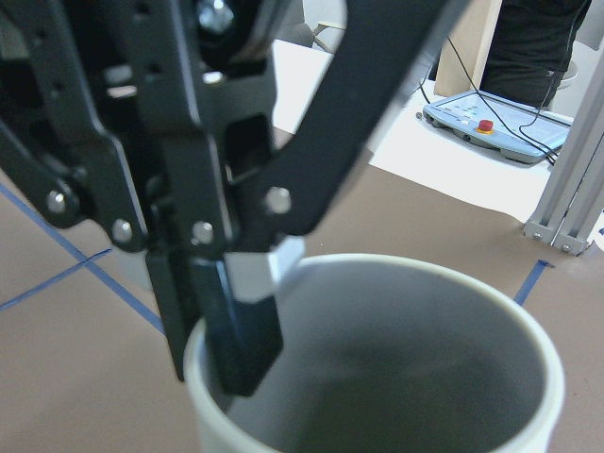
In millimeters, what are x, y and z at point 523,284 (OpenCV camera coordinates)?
(243, 66, 483)

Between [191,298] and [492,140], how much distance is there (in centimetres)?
91.3

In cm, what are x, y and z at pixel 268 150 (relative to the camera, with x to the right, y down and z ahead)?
(-0.9, -2.0, 11.4)

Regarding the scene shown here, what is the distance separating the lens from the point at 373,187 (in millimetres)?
635

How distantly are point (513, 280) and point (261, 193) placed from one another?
1.518ft

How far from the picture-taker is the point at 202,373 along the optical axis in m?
0.108

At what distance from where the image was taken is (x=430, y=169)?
0.872 meters

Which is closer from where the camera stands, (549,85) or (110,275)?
(110,275)

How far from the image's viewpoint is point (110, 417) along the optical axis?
13.95 inches

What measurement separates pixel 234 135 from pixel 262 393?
82 millimetres

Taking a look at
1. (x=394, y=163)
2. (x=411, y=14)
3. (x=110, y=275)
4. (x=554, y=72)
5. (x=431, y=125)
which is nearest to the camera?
(x=411, y=14)

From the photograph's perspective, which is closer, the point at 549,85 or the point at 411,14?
the point at 411,14

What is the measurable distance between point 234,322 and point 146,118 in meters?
0.055

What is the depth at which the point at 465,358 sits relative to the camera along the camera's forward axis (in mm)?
135

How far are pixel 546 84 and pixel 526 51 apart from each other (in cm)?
11.6

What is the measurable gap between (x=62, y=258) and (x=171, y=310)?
456 millimetres

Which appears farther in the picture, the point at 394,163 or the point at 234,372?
the point at 394,163

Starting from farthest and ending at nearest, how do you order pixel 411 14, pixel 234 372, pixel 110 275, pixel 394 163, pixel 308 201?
pixel 394 163 > pixel 110 275 > pixel 234 372 > pixel 308 201 > pixel 411 14

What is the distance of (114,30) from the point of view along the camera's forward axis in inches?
3.89

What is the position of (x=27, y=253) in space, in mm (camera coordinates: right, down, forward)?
(-323, 33, 511)

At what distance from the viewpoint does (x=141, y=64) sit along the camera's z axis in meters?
0.091

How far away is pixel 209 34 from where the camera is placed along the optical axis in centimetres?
9.2

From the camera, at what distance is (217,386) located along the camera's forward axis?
0.120 meters
